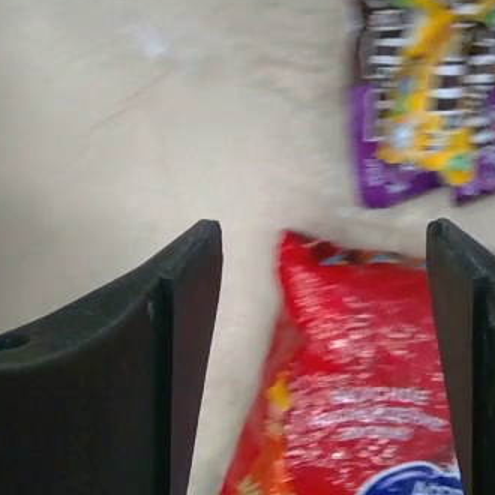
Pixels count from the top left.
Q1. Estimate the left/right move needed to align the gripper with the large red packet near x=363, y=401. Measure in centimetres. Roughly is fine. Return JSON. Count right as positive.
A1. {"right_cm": 2}

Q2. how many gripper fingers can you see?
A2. Two gripper fingers are visible.

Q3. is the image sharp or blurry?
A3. blurry, soft focus

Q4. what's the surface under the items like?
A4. plain, pale beige surface

